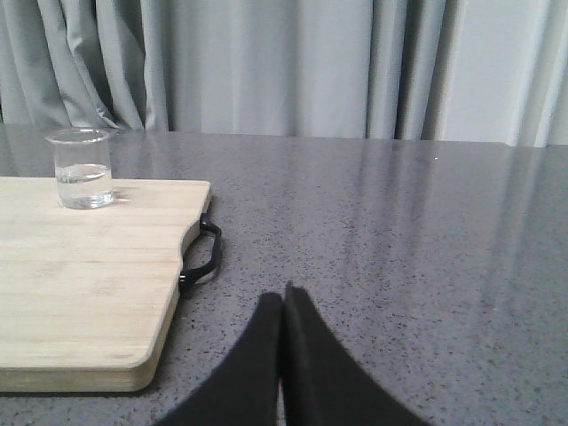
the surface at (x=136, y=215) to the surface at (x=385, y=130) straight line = 51.2 centimetres
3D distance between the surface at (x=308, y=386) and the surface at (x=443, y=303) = 25.0 centimetres
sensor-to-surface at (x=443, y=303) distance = 29.7 centimetres
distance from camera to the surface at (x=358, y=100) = 74.0 centimetres
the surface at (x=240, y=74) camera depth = 72.7 centimetres
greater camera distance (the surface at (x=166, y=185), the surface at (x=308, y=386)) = The surface at (x=166, y=185)
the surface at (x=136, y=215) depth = 37.3 centimetres
